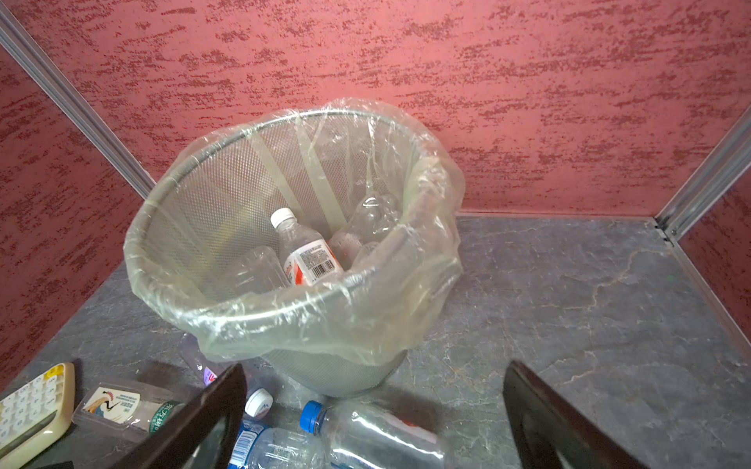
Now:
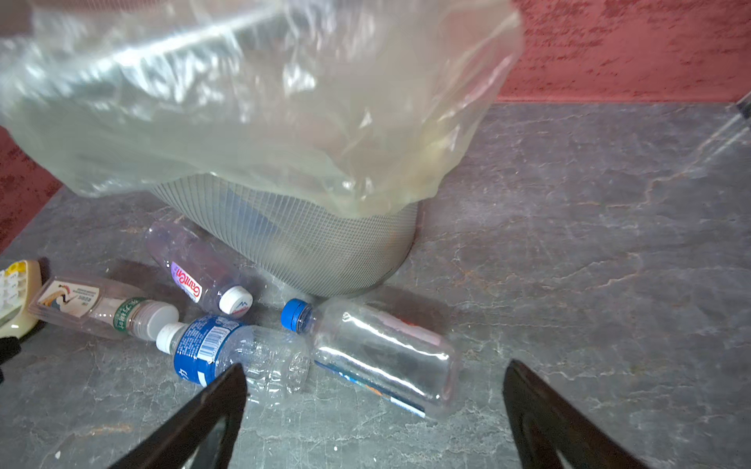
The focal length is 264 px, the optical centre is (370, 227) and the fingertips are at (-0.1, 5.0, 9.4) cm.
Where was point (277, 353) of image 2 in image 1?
[297, 455]
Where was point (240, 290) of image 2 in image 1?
[263, 393]
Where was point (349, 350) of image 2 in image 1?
[361, 452]
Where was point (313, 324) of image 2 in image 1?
[327, 425]
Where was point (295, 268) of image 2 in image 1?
[316, 377]
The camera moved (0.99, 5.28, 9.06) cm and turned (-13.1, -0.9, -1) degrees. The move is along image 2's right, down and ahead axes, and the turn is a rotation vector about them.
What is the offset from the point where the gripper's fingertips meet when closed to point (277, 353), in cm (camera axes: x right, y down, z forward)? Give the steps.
Same point in image 1: (297, 455)
Lens distortion: small
Corrected for the turn = (297, 455) rotated by (13.1, 0.9, 1) degrees = (309, 364)
Parallax in x = 309 - 277 = 32 px
Pixels from centre = 309 - 370 = -61 px
Depth = (focal length × move right - pixels from centre × move ahead) / parallax = (264 × 0.99 - (-61) × 9.06) / 32 = (261.36 - (-552.66)) / 32 = 814.02 / 32 = 25.4 cm
Right of the camera ≈ -9.0 cm
Down from the camera ≈ 11.3 cm
From the fingertips = (right, down, depth) - fingertips = (-9.0, 11.3, 25.4) - (-0.1, 5.0, 9.4) = (-8.9, 6.3, 16.0) cm
Between the fingers? no
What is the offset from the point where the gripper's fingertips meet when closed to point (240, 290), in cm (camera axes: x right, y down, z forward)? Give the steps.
Same point in image 1: (263, 393)
Lens distortion: small
Corrected for the turn = (263, 393) rotated by (13.1, 0.9, 1) degrees = (276, 316)
Parallax in x = 276 - 240 = 36 px
Pixels from centre = 276 - 370 = -94 px
Depth = (focal length × move right - pixels from centre × move ahead) / parallax = (264 × 0.99 - (-94) × 9.06) / 36 = (261.36 - (-851.64)) / 36 = 1113 / 36 = 30.9 cm
Right of the camera ≈ -15.2 cm
Down from the camera ≈ 6.9 cm
From the fingertips = (right, down, depth) - fingertips = (-15.2, 6.9, 30.9) - (-0.1, 5.0, 9.4) = (-15.1, 1.9, 21.5) cm
Between the fingers? no
